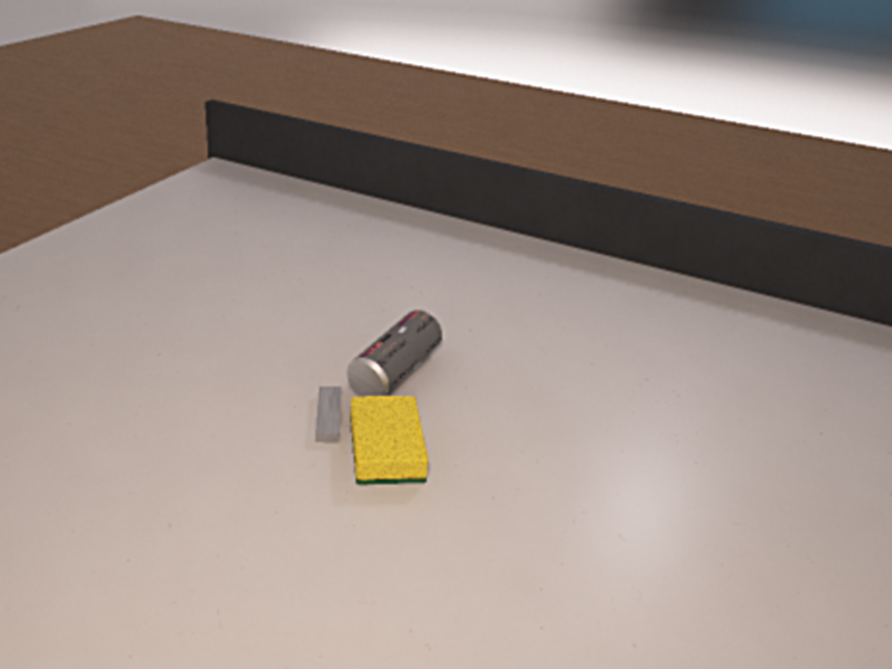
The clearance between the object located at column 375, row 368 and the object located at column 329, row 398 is 9 mm.
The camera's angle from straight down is 59 deg.
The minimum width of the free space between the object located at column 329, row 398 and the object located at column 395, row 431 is 10 mm.
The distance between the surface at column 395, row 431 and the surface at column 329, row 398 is 103 mm.
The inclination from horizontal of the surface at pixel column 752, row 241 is 90 deg.
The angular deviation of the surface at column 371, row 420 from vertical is 90 deg.
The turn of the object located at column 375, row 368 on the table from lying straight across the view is 63 deg.
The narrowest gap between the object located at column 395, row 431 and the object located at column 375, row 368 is 16 mm.
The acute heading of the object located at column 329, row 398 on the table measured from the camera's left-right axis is 85 deg.
